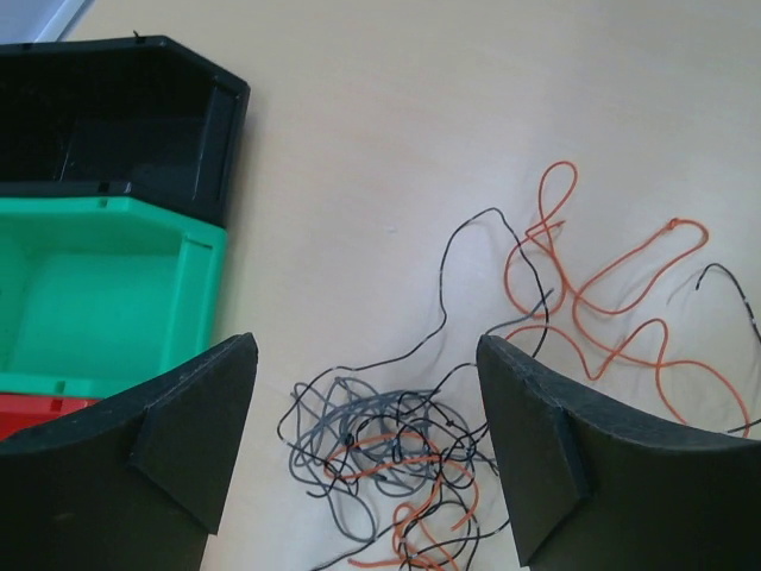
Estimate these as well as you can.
What's the distance between the gripper's fingertips and the red open-fronted plastic bin @ x=21, y=411 (cm)? Tell me briefly. About 23.0cm.
